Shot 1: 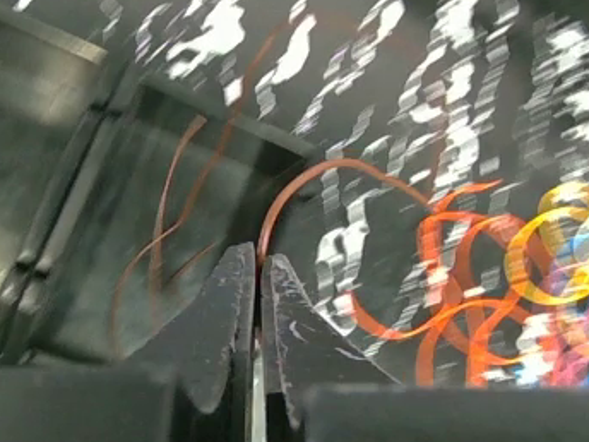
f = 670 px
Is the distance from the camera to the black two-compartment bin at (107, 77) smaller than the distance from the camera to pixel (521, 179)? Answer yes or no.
yes

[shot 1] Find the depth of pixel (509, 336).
approximately 47.9 centimetres

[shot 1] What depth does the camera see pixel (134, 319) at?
approximately 40.2 centimetres

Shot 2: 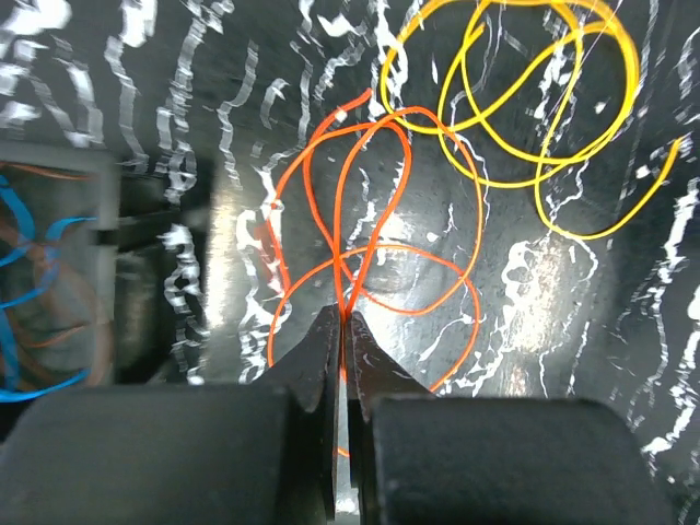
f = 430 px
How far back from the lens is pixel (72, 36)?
approximately 23.2 centimetres

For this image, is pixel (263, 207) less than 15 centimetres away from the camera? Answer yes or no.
no

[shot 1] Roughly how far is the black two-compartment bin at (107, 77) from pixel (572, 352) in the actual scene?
approximately 37.5 centimetres

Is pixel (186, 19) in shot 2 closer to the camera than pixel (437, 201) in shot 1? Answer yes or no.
yes

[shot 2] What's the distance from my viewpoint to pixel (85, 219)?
approximately 24.7 centimetres

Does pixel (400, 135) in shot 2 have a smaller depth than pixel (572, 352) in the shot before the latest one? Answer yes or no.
yes

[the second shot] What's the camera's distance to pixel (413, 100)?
approximately 24.7 centimetres

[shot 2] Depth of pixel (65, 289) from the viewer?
approximately 25.3 centimetres

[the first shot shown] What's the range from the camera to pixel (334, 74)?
approximately 47.1 centimetres

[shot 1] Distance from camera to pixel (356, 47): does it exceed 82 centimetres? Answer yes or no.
no

